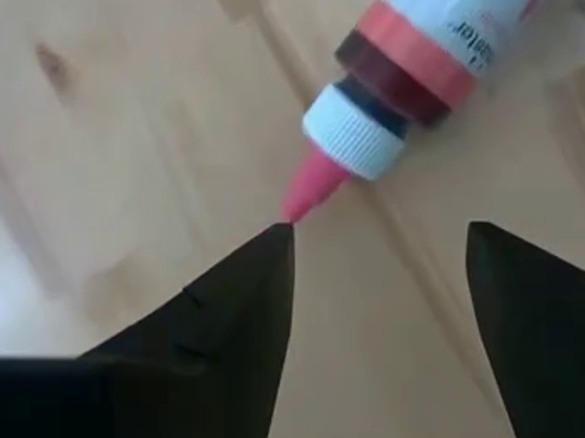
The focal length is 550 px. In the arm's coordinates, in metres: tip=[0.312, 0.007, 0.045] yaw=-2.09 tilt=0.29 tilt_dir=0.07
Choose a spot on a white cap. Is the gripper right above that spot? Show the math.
White cap: at (361, 147)
Spot straight below the gripper: (398, 198)
Offset right in the image ≈ -0.006 m
Offset up in the image ≈ 0.018 m
Image right, in the arm's axes = (cos(yaw), sin(yaw)) = (cos(-2.09), sin(-2.09)) = (-0.496, -0.868)
Image up, in the arm's axes = (-sin(yaw), cos(yaw)) = (0.868, -0.496)
Move = offset right × image right + offset up × image up = -0.006 × (-0.496, -0.868) + 0.018 × (0.868, -0.496) = (0.019, -0.004) m
Goal = tip + move = (0.312, 0.007) + (0.019, -0.004) = (0.331, 0.003) m
Distance to move = √(0.019² + (-0.004)²) = 0.019 m
Lined up (within 0.02 m)? 0.019 < 0.02, so yes
